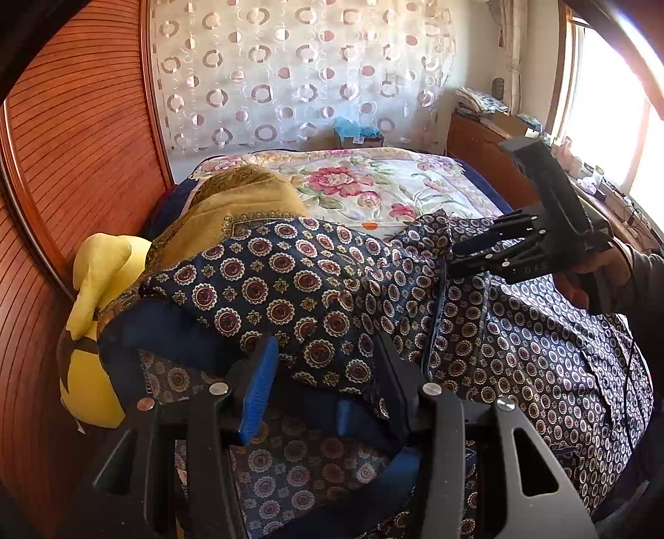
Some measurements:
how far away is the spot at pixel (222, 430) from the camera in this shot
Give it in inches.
2.4

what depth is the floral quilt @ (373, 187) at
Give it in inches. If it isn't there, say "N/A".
36.4

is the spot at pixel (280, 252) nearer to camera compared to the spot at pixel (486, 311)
yes

